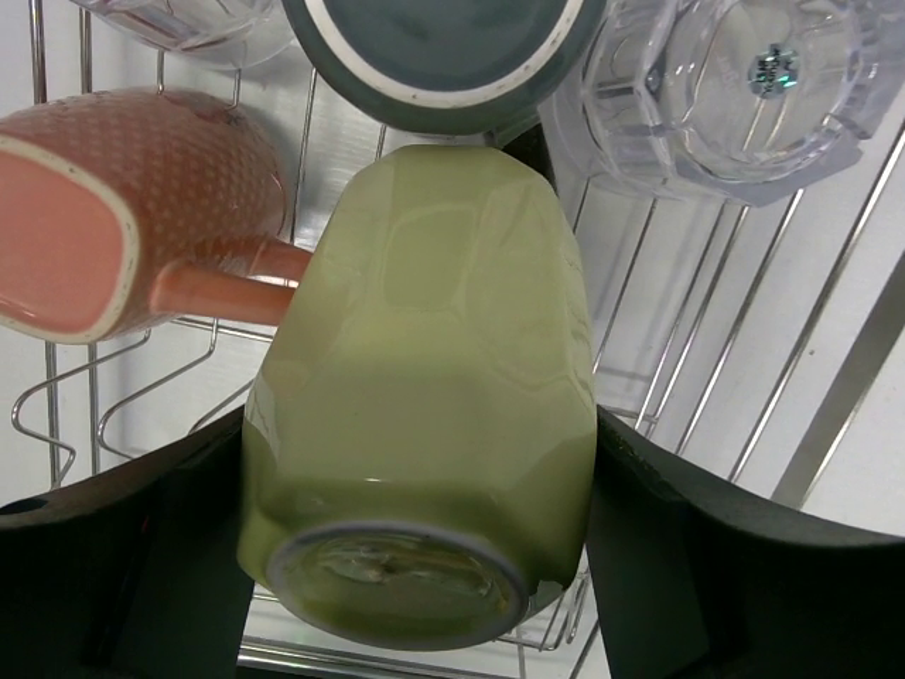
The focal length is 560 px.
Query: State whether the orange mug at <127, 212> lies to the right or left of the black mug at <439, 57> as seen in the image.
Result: Left.
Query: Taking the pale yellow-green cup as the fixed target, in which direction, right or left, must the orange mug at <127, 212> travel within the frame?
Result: Right.
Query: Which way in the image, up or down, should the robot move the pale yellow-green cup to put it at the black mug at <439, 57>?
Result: Up.
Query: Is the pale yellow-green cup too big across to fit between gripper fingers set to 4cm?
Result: Yes.
